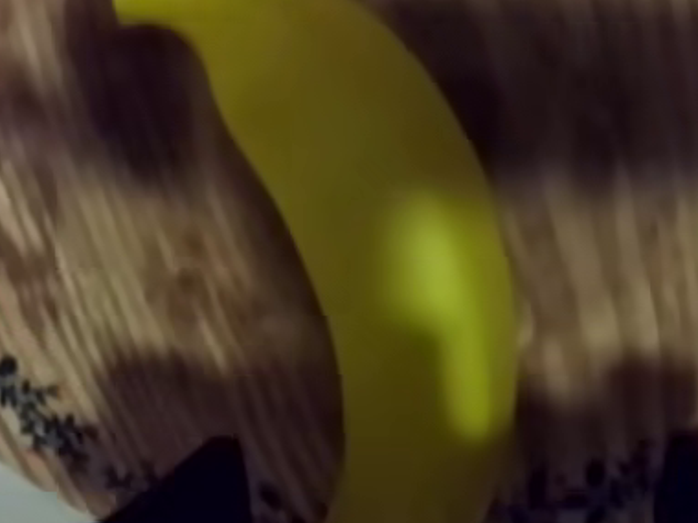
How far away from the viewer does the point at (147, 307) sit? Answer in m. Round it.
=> 0.16
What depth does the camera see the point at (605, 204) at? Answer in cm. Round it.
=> 14
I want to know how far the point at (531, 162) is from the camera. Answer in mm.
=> 137
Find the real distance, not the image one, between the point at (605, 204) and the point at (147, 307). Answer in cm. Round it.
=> 10
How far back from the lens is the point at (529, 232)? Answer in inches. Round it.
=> 6
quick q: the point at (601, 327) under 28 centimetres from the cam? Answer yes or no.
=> Yes.
